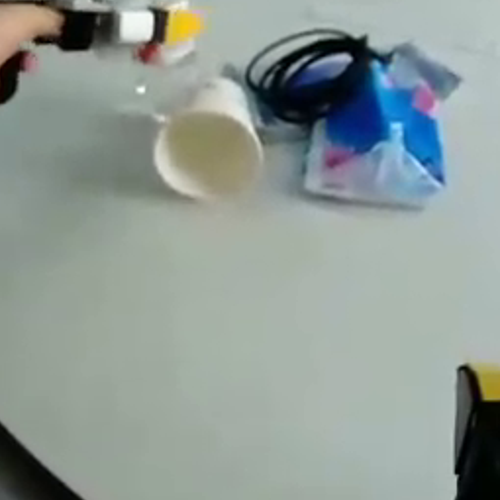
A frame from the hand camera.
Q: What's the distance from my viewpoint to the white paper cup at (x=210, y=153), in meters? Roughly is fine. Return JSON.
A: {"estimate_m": 0.28}
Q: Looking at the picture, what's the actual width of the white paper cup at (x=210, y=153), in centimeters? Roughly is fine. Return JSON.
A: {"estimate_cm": 7}
